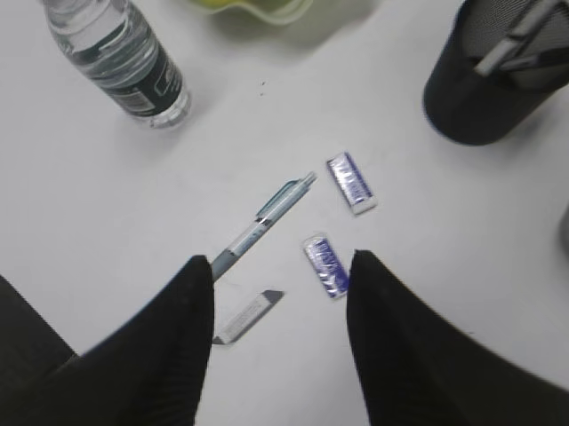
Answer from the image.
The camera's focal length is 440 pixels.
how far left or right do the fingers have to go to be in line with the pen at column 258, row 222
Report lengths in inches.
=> It comes to 0.7 inches to the left.
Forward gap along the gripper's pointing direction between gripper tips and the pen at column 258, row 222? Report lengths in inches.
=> Something like 8.7 inches.
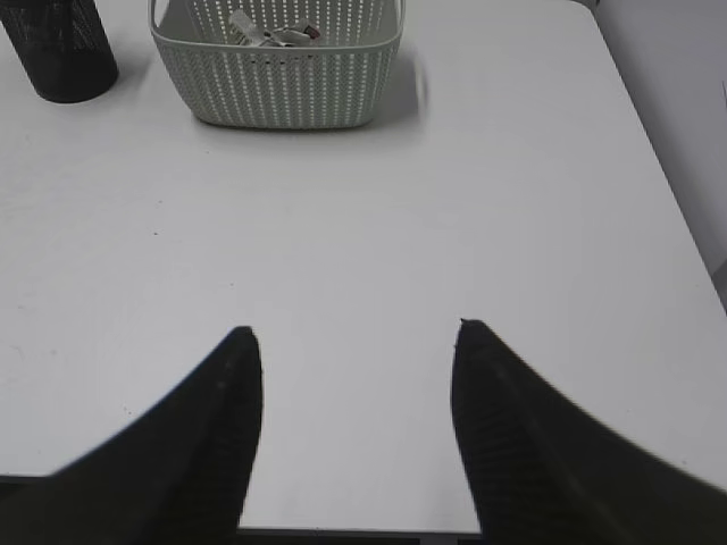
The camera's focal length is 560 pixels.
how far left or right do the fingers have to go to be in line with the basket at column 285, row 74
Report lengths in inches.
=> It comes to 2.1 inches to the left.
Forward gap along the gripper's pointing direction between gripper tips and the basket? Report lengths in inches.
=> Something like 14.4 inches.
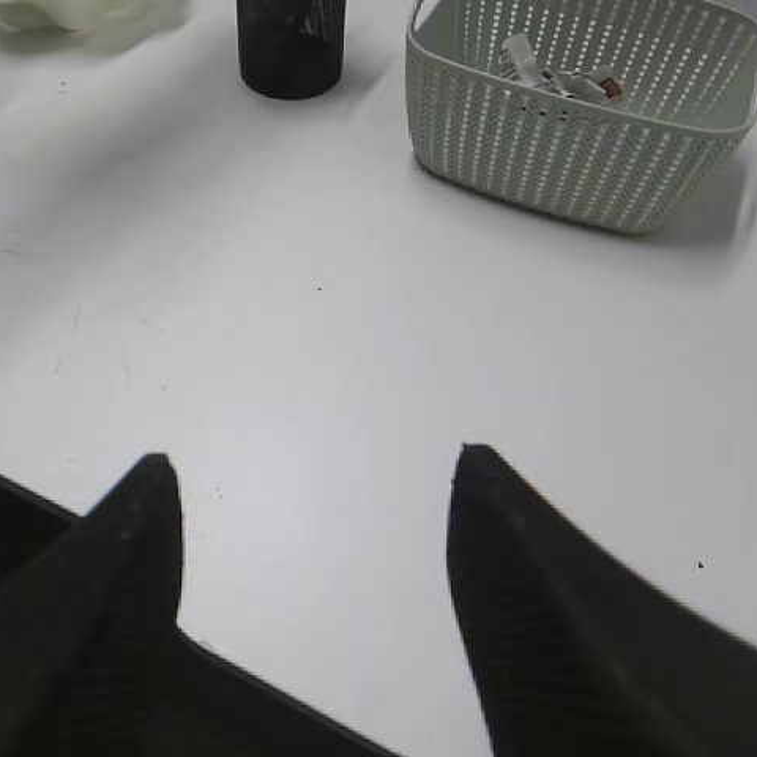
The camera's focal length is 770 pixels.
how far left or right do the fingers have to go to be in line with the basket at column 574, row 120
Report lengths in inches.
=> It comes to 5.7 inches to the right.
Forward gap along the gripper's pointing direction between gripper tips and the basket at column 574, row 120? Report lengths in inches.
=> Something like 13.2 inches.
